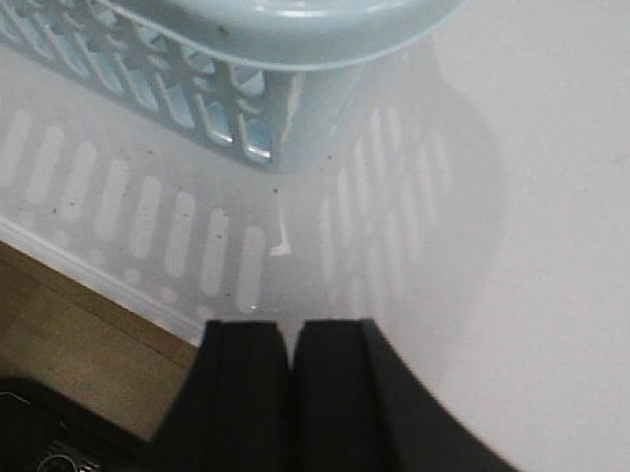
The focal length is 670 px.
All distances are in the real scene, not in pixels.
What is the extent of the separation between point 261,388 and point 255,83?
180mm

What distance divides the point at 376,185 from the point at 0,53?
0.692 ft

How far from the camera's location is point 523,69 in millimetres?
366

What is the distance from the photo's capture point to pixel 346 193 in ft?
1.110

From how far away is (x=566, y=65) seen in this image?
0.369 meters

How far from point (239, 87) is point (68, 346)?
977 millimetres

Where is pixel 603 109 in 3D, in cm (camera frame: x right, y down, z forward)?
(15.3, -6.8, 36.3)

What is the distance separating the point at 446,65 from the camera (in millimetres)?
364

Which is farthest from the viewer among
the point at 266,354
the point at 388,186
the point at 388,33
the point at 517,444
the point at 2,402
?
the point at 2,402

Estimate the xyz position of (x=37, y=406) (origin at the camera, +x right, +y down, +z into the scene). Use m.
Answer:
(-0.440, 0.269, 1.064)

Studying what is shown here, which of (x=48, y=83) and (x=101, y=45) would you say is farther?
(x=48, y=83)

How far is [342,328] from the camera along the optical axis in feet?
0.376

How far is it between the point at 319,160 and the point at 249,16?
0.638 feet

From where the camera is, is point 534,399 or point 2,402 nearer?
point 534,399

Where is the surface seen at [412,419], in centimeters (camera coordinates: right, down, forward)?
(1.2, 2.3, 8.5)

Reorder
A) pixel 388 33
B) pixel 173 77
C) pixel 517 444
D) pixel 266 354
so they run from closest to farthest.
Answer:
pixel 266 354 → pixel 388 33 → pixel 173 77 → pixel 517 444

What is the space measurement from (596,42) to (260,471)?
1.195 ft

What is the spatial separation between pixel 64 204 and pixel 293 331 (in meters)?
0.129

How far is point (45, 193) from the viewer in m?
0.327

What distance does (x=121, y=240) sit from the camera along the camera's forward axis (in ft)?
1.059

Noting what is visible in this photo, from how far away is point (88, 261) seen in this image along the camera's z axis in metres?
0.319

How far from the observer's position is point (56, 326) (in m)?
1.119

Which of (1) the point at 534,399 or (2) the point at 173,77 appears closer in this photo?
(2) the point at 173,77
